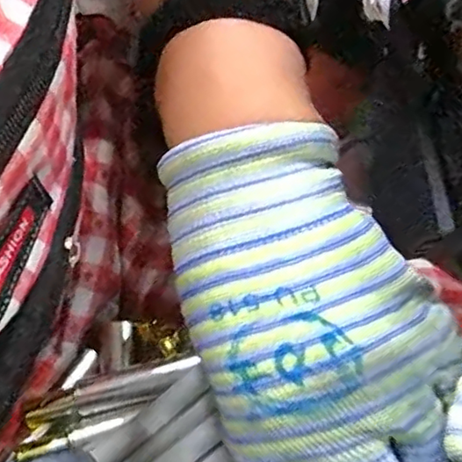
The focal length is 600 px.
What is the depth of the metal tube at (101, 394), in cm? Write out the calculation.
Edge pixels: (27, 413), (189, 368)
Actual size: about 6.8 cm
Size in pixels = sqrt((189 - 27)^2 + (413 - 368)^2) = 168 px
Depth = focal length * actual size / size in pixels = 600 * 6.8 / 168 = 24.3 cm
